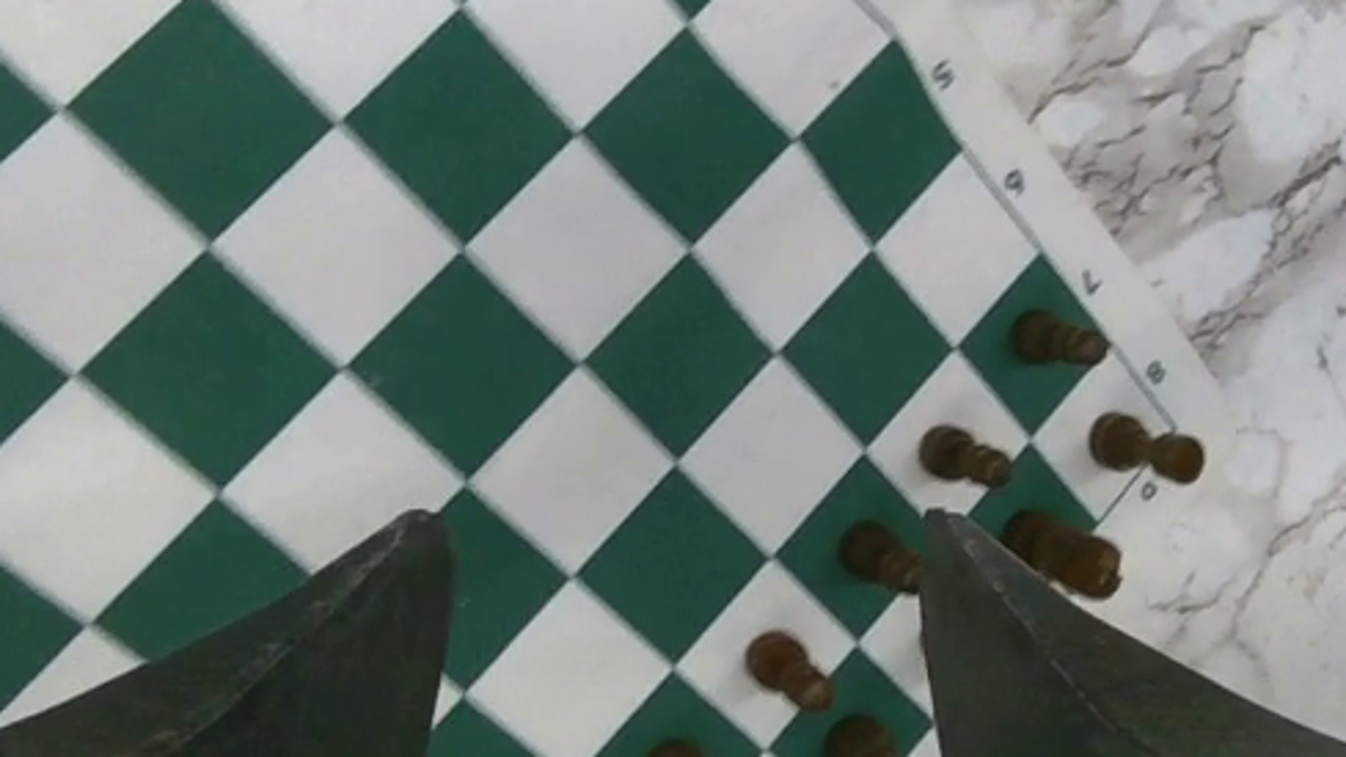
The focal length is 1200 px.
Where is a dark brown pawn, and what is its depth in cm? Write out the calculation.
Location: (1121, 441)
Edge pixels: (1092, 435), (1204, 463)
Apparent span = √((1204 - 1092)² + (463 - 435)²) = 115 px
Actual span ≈ 3.2 cm
Depth = focal length · actual span / apparent span = 1200 · 3.2 / 115 = 33.4 cm
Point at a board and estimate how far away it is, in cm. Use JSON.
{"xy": [279, 144], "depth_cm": 24.8}
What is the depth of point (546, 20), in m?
0.27
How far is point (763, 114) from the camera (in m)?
0.29
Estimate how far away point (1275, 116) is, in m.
0.35
